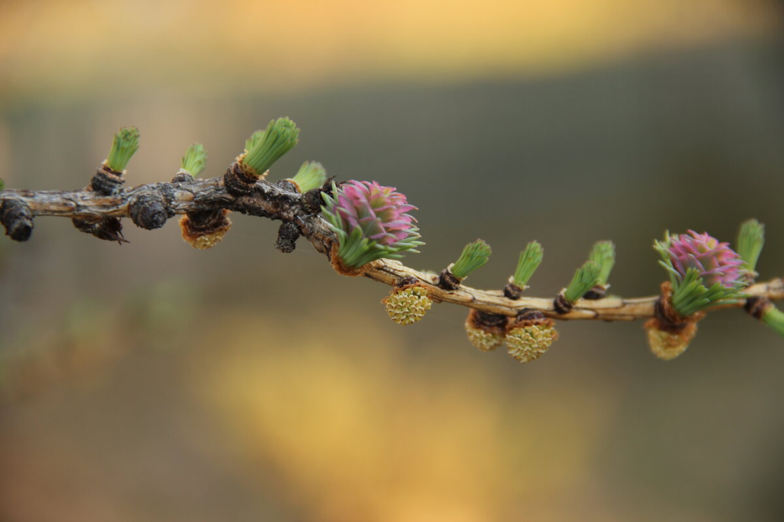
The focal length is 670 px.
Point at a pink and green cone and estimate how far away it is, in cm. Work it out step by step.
Pixel: (370, 222)
Opposite edges: (322, 196), (418, 246)
Span in the image = √((418 - 322)² + (246 - 196)²) = 108 px
True span ≈ 1.4 cm
Depth = focal length × true span / span in the image = 670 × 1.4 / 108 = 8.7 cm
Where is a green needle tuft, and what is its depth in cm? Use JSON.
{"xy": [270, 145], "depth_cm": 8.6}
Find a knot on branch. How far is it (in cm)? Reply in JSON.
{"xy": [102, 228], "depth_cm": 8.9}
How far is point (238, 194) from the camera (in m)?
0.09
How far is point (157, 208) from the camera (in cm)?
8.4
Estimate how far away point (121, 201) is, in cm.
8.6
